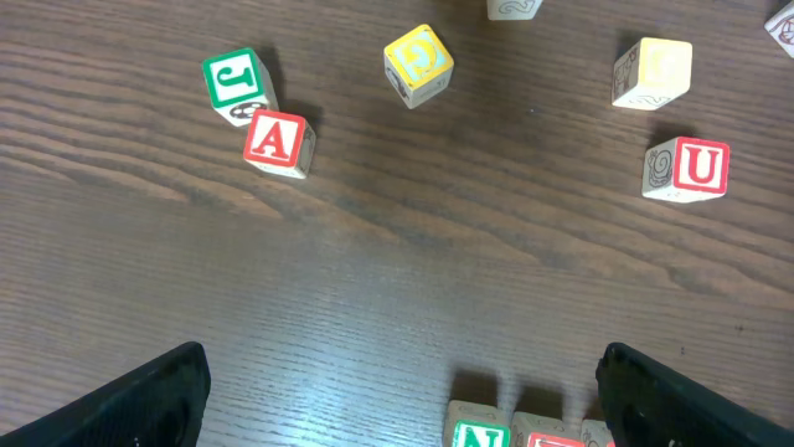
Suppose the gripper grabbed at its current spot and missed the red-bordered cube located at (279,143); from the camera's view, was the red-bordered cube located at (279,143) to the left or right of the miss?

Left.

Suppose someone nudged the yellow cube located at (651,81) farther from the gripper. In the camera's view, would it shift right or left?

Right.

